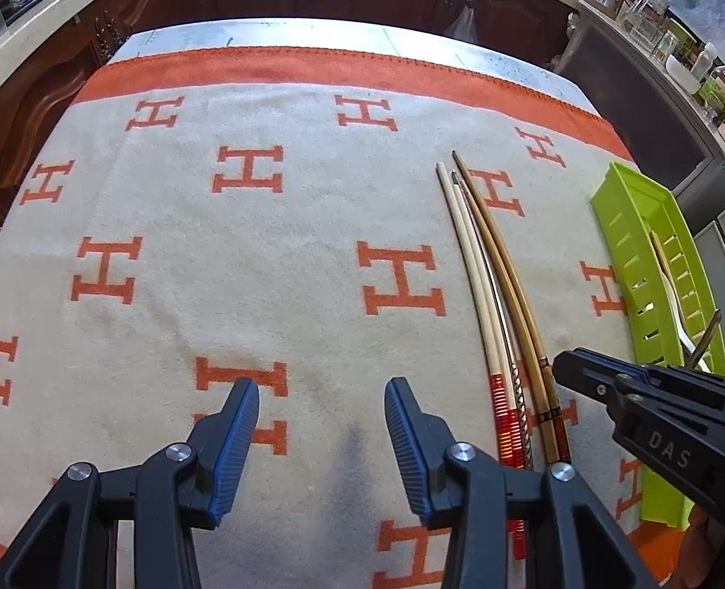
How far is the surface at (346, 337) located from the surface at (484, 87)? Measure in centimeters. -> Looks like 31.4 cm.
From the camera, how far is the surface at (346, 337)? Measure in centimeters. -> The camera is 17.7 cm from the surface at (346, 337).
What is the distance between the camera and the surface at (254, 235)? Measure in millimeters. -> It's about 191 mm away.
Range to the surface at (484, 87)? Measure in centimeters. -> Roughly 31.3 cm.
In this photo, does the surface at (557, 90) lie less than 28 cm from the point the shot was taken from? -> No.
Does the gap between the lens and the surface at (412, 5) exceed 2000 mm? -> No.
